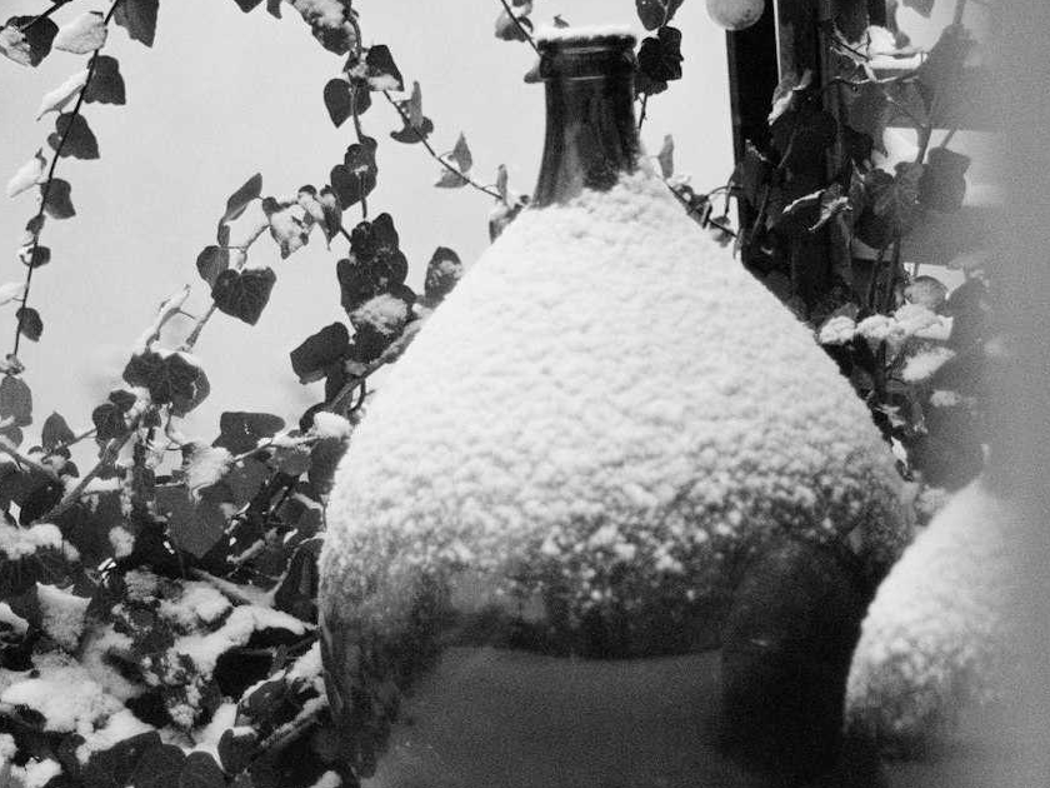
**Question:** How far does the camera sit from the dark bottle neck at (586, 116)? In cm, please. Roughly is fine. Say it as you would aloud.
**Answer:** One hundred sixty-six centimetres.

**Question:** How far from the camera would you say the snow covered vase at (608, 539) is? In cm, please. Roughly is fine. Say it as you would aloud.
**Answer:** One hundred fifty-five centimetres.

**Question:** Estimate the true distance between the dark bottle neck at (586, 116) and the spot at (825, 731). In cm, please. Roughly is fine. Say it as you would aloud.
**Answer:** Thirty-nine centimetres.

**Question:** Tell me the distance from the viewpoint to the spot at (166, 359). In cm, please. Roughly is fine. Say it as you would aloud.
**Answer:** One hundred ninety-seven centimetres.

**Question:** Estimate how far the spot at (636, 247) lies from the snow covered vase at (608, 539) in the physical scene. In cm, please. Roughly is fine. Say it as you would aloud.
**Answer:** Nineteen centimetres.

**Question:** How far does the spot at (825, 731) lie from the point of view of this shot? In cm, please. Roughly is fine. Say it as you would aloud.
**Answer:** One hundred fifty-eight centimetres.

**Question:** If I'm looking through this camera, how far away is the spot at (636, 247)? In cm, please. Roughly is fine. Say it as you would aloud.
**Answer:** One hundred sixty-four centimetres.

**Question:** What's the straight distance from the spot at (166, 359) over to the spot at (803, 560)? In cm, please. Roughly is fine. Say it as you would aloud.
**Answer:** Sixty centimetres.

